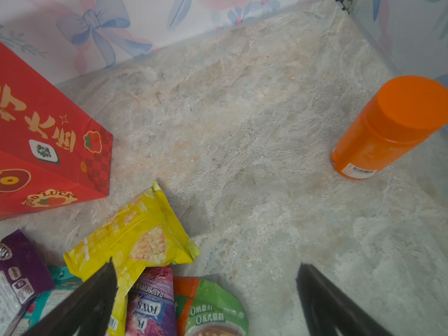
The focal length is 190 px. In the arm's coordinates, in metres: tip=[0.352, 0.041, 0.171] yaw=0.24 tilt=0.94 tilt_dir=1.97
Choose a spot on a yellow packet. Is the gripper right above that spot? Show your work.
Yellow packet: at (138, 239)
Going straight down, the gripper lands at: (233, 270)
Error right in the image ≈ -0.094 m
Error up in the image ≈ 0.028 m
Image right, in the arm's axes = (cos(yaw), sin(yaw)) = (cos(0.24), sin(0.24)) = (0.971, 0.238)
Image up, in the arm's axes = (-sin(yaw), cos(yaw)) = (-0.238, 0.971)
Move = error right × image right + error up × image up = -0.094 × (0.971, 0.238) + 0.028 × (-0.238, 0.971) = (-0.098, 0.005) m
Target = tip + move = (0.352, 0.041) + (-0.098, 0.005) = (0.254, 0.046) m
Length of the move = √((-0.098)² + 0.005²) = 0.098 m
Lined up (within 0.02 m)? 0.098 ≥ 0.02, so no
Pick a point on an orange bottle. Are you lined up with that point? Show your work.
Orange bottle: at (388, 132)
Going straight down, the gripper lands at: (233, 270)
Error right in the image ≈ 0.144 m
Error up in the image ≈ 0.097 m
Image right, in the arm's axes = (cos(yaw), sin(yaw)) = (cos(0.24), sin(0.24)) = (0.971, 0.238)
Image up, in the arm's axes = (-sin(yaw), cos(yaw)) = (-0.238, 0.971)
Move = error right × image right + error up × image up = 0.144 × (0.971, 0.238) + 0.097 × (-0.238, 0.971) = (0.117, 0.128) m
Target = tip + move = (0.352, 0.041) + (0.117, 0.128) = (0.469, 0.169) m
Length of the move = √(0.117² + 0.128²) = 0.173 m
Lined up (within 0.02 m)? 0.173 ≥ 0.02, so no
